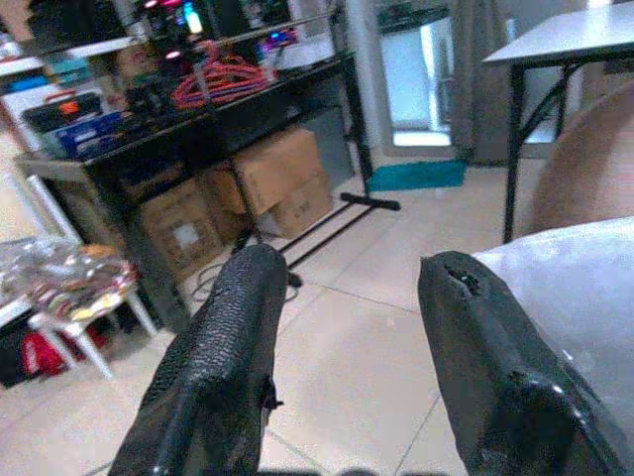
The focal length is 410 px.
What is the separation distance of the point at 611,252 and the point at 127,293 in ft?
4.290

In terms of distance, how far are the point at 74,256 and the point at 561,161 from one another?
1.240m

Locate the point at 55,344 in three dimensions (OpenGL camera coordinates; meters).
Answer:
(-0.886, -0.357, -1.346)

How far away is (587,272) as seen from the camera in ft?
0.926

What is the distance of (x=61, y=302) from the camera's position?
3.906ft

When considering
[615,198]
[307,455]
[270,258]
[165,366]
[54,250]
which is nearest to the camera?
[165,366]

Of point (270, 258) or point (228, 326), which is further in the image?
point (270, 258)

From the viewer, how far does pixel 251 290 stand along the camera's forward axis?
7.4cm

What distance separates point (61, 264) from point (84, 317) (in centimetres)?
17.8

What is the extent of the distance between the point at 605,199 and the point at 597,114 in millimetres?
177

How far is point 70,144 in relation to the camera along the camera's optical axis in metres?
1.398

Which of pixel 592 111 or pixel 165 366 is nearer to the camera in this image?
pixel 165 366

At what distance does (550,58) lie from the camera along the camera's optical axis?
906mm

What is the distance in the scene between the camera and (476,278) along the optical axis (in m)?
0.077

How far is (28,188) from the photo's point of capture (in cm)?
157.8

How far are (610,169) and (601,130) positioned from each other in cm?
7.7

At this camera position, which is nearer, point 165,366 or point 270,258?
point 165,366

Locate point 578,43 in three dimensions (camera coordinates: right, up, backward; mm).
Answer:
(586, 445, -926)

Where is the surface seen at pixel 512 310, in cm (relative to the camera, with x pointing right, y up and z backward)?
(3.3, -1.3, -6.9)

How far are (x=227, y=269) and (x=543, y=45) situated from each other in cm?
119.0

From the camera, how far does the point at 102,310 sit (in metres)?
1.231

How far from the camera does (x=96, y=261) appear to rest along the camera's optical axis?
4.040ft

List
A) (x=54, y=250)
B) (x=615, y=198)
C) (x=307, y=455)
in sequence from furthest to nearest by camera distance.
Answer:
1. (x=54, y=250)
2. (x=307, y=455)
3. (x=615, y=198)
